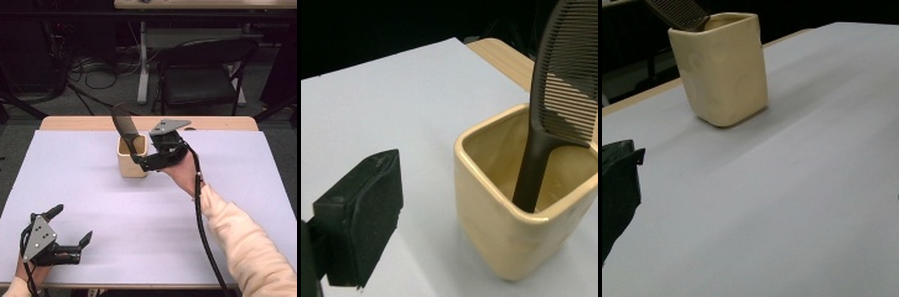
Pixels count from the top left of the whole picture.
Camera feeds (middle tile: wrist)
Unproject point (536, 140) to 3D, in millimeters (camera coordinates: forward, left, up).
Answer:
(181, -60, 6)

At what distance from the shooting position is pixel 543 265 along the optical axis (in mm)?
226

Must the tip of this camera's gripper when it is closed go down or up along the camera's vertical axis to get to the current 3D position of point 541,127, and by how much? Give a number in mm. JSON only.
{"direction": "up", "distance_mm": 20}

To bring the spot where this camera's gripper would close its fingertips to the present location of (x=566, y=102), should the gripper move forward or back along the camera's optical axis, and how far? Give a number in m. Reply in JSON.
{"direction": "forward", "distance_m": 0.056}

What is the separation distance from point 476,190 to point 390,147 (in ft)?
0.616

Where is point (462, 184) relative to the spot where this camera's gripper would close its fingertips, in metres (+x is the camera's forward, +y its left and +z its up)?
(0.074, 0.013, -0.019)

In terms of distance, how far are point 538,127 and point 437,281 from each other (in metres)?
0.150

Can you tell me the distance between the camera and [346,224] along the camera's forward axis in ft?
0.211

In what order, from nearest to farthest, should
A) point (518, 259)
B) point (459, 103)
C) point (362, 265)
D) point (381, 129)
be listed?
point (362, 265), point (518, 259), point (381, 129), point (459, 103)

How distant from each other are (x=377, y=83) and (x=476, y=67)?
0.523 feet

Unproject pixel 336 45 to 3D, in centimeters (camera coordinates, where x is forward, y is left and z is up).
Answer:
(78.5, 31.1, 28.7)

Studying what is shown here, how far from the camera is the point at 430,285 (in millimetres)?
224

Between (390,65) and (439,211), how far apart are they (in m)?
0.284

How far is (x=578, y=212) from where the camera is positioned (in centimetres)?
16.7

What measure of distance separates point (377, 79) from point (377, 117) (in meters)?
0.086

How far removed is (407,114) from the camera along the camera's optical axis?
1.215 feet

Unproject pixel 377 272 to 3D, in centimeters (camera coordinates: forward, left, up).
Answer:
(23.4, 6.0, -10.5)

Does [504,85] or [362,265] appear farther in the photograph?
[504,85]

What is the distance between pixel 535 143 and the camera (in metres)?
0.182

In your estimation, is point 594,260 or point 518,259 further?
point 594,260

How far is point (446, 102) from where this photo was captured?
0.386m

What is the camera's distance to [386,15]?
84.5 centimetres

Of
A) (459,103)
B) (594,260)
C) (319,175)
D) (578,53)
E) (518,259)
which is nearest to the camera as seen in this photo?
(578,53)

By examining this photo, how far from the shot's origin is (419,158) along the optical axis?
0.317 meters

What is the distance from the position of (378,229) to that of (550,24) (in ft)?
0.475

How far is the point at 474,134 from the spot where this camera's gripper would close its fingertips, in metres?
0.078

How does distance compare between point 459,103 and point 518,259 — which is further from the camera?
point 459,103
